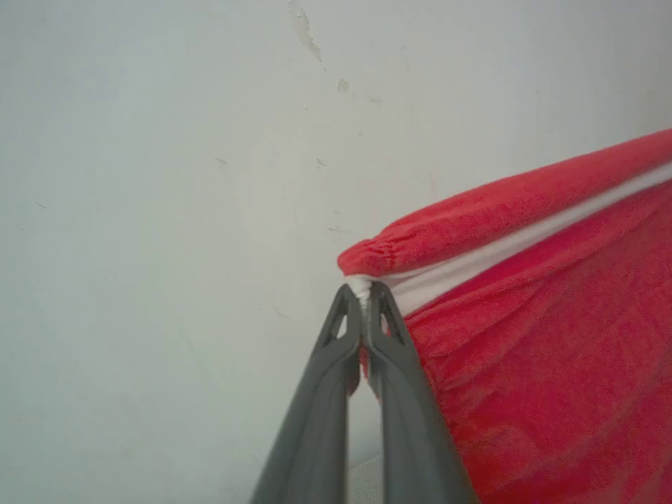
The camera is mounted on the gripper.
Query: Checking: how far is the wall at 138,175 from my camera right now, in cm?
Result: 44.1 cm
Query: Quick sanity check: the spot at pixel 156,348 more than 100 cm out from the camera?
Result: no
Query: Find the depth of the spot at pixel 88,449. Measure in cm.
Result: 50.5 cm
